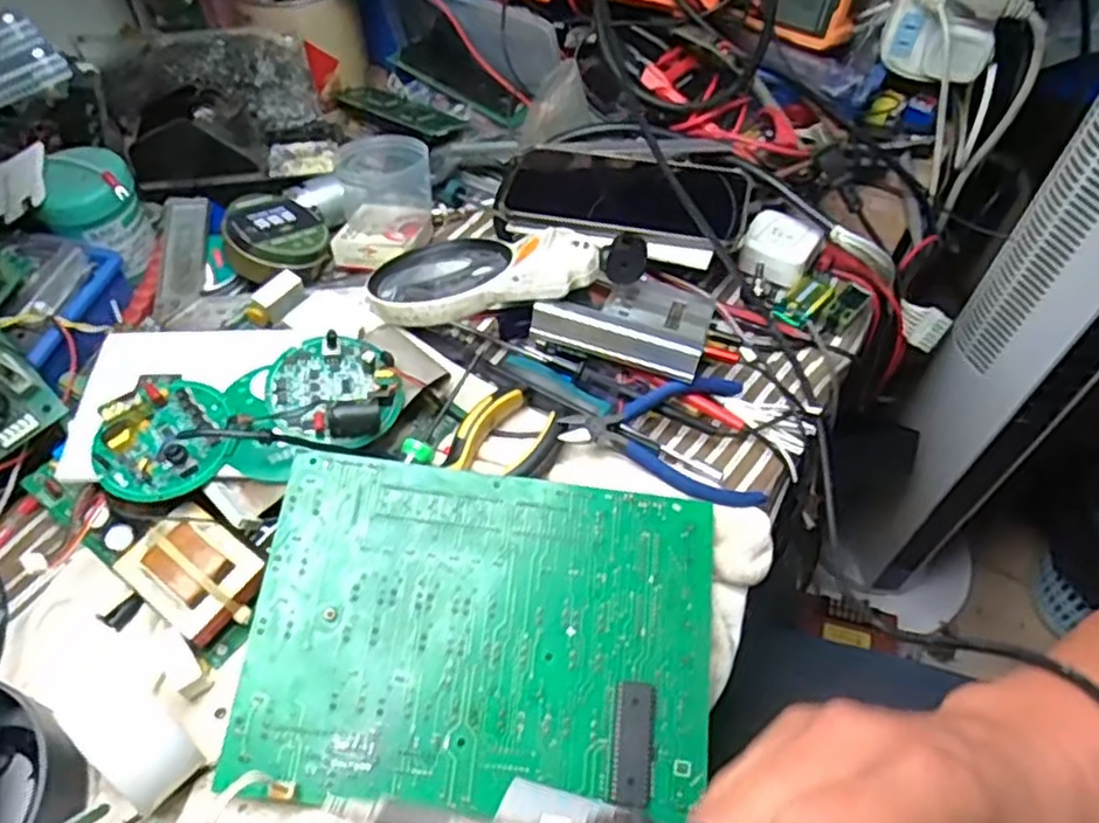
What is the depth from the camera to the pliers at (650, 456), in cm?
45.2
